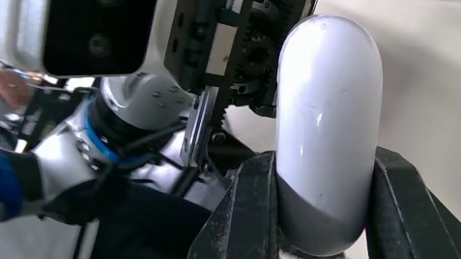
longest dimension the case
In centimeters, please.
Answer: 5.0
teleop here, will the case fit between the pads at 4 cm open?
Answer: Yes
